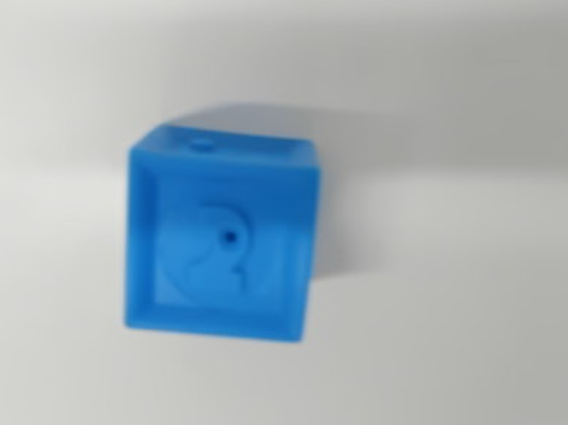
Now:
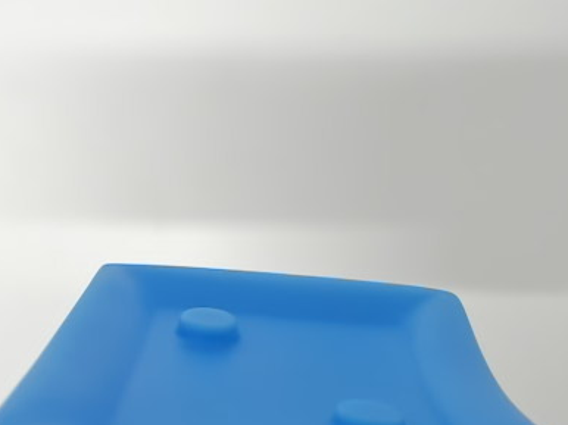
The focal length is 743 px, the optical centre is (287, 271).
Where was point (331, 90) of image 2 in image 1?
[450, 81]
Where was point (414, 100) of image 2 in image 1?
[519, 89]
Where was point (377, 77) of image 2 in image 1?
[489, 70]
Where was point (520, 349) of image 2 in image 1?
out of view
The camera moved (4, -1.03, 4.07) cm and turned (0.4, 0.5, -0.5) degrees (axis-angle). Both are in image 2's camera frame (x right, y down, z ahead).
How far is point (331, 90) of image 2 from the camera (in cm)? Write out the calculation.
Same point in image 1: (450, 81)
Lens distortion: small
With the camera's turn undone = (450, 81) rotated by (-0.4, -0.5, 0.5) degrees = (445, 88)
Shift in x = 445 − 331 = 114 px
Pixels from centre = 445 − 287 = 158 px
Depth = (focal length × move right − pixels from centre × move ahead) / shift = (743 × 4 − 158 × 4.07) / 114 = (2972 − 643.06) / 114 = 2328.94 / 114 = 20.4 cm
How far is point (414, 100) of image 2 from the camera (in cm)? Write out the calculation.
Same point in image 1: (519, 89)
Lens distortion: small
With the camera's turn undone = (519, 89) rotated by (-0.4, -0.5, 0.5) degrees = (513, 97)
Shift in x = 513 − 414 = 99 px
Pixels from centre = 513 − 287 = 226 px
Depth = (focal length × move right − pixels from centre × move ahead) / shift = (743 × 4 − 226 × 4.07) / 99 = (2972 − 919.82) / 99 = 2052.18 / 99 = 20.7 cm
